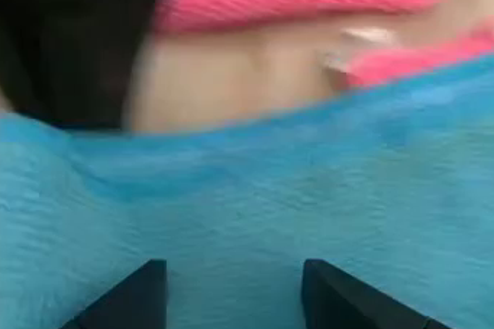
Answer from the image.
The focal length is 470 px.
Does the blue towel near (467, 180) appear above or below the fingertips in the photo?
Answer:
Above
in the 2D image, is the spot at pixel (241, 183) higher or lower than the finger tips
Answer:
Higher
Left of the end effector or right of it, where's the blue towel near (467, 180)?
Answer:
Right
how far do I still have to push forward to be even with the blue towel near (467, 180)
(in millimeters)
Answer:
31 mm
